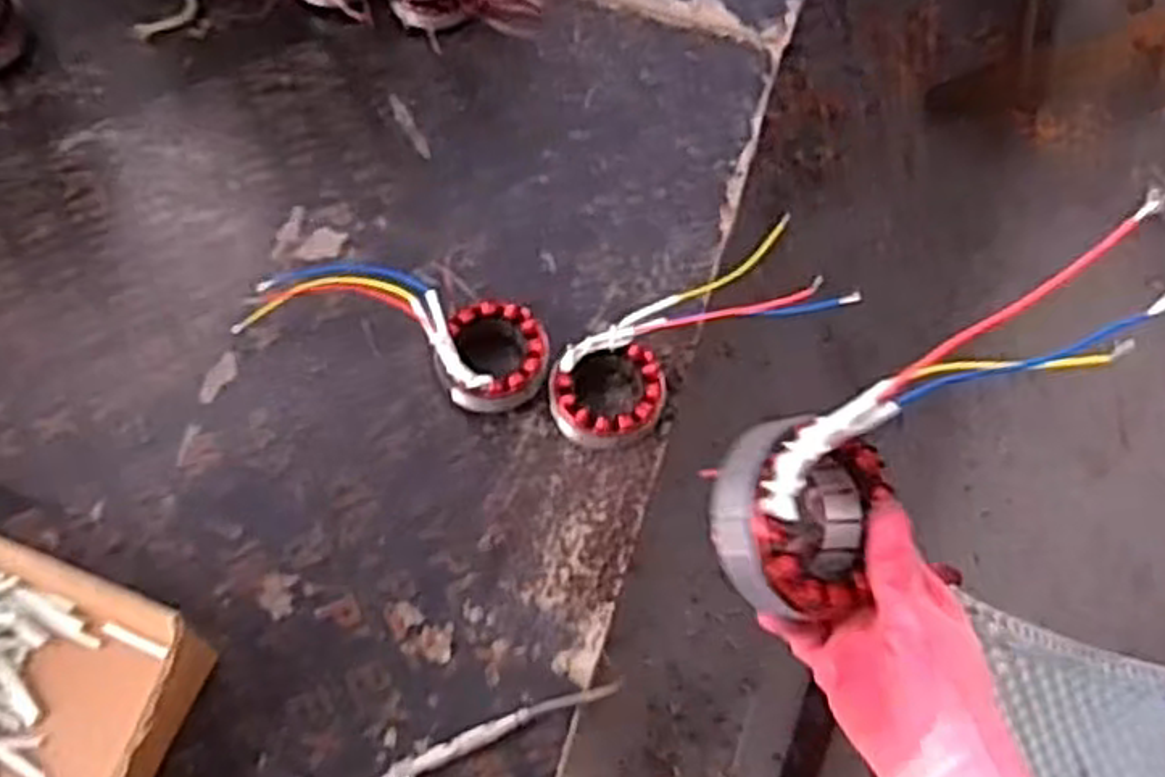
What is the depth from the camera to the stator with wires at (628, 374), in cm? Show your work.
Opposite edges: (559, 433), (819, 277)
Real size across the line of sight: about 24.5 cm
Size in the image = sqrt((819 - 559)^2 + (433 - 277)^2) = 303 px
Focal length: about 1070 px
Depth = focal length * real size / size in the image = 1070 * 24.5 / 303 = 86.5 cm
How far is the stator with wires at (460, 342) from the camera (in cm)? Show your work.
Opposite edges: (260, 283), (545, 378)
Real size across the line of sight: about 24.2 cm
Size in the image = sqrt((545 - 260)^2 + (378 - 283)^2) = 300 px
Depth = focal length * real size / size in the image = 1070 * 24.2 / 300 = 86.3 cm
